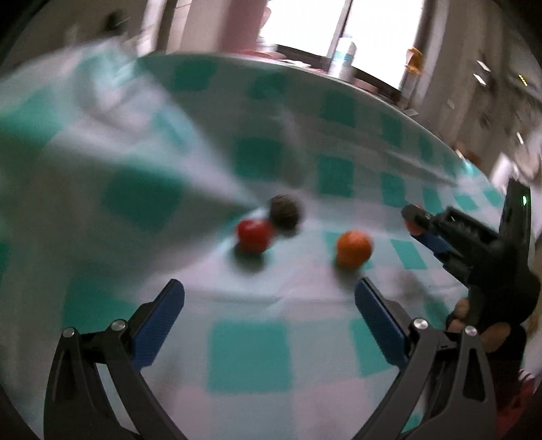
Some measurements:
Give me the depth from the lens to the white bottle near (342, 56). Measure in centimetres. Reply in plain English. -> Seen from the camera, the white bottle near (342, 56) lies at a depth of 69 centimetres.
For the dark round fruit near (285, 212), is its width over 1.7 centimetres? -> yes
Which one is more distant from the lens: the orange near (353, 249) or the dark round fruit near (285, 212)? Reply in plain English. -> When the orange near (353, 249) and the dark round fruit near (285, 212) are compared by camera distance, the farther is the dark round fruit.
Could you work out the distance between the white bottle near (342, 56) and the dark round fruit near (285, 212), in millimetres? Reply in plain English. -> The 3D distance between the white bottle near (342, 56) and the dark round fruit near (285, 212) comes to 937 millimetres.
